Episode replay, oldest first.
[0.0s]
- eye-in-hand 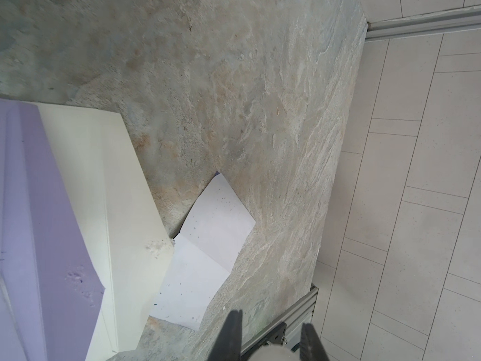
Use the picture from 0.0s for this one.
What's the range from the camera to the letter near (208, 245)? About 303 mm.
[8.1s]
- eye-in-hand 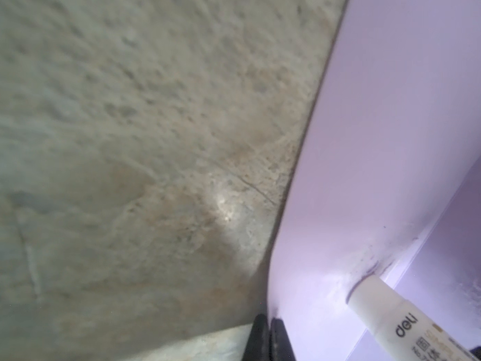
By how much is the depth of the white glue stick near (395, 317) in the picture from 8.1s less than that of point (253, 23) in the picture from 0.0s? 202 mm.
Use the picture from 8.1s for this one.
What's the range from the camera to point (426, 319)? About 93 mm.
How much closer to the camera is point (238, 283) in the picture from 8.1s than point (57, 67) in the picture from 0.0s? 93 mm.
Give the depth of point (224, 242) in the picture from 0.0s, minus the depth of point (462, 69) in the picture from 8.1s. 258 mm.
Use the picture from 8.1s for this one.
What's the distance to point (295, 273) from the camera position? About 90 mm.
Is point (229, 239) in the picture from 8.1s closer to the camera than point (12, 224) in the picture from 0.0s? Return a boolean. True
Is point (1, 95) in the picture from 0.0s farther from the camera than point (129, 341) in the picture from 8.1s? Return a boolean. True
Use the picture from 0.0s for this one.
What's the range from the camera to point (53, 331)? About 193 mm.
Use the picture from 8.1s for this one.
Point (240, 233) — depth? About 71 mm.
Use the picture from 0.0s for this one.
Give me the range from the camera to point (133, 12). About 202 mm.
